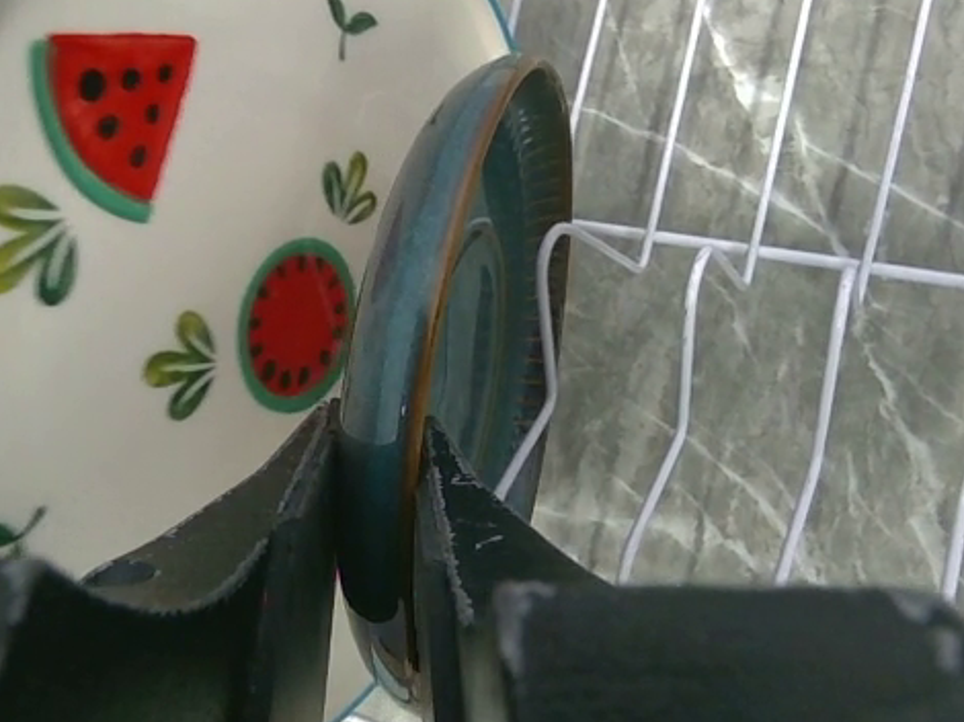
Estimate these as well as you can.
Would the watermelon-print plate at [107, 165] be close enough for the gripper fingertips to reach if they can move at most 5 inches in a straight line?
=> yes
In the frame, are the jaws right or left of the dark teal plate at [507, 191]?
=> left
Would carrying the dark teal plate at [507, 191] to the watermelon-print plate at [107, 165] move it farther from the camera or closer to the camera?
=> closer
